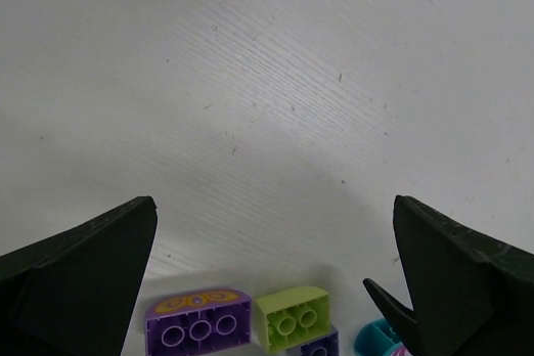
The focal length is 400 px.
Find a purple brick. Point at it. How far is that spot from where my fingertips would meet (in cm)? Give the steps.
Where the fingertips would meet: pixel (271, 205), depth ≈ 14.9 cm
Purple brick: pixel (189, 324), depth ≈ 23.5 cm
Ahead = object depth − fingertip depth = 23.5 − 14.9 = 8.6 cm
Right of the fingertips ≈ -5.2 cm
Down from the fingertips ≈ 8.0 cm
Distance = √(ahead² + right² + down²) = √(8.6² + (-5.2)² + 8.0²) = 12.8 cm
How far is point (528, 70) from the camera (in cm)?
34.7
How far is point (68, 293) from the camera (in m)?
0.093
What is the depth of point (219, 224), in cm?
25.3
